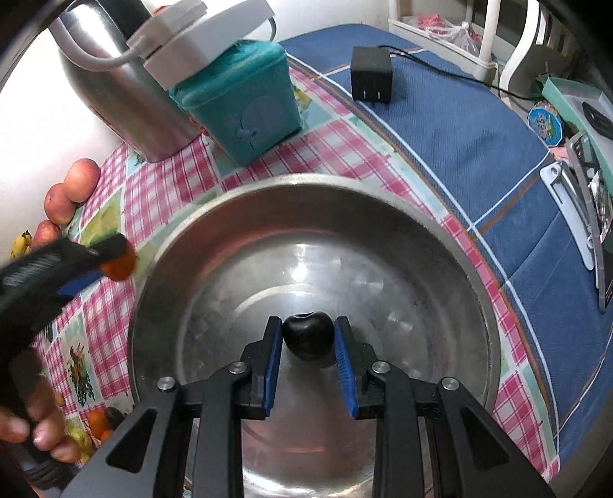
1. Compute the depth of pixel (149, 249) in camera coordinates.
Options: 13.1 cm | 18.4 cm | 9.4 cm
18.4 cm
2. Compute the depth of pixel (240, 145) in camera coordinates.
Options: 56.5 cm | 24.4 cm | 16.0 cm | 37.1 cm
16.0 cm
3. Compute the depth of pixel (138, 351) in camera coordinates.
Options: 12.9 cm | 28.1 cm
12.9 cm
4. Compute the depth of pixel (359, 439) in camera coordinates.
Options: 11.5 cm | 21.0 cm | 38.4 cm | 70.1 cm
11.5 cm
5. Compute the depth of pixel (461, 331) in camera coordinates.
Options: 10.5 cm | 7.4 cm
10.5 cm
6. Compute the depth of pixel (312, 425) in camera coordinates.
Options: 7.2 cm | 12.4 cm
12.4 cm
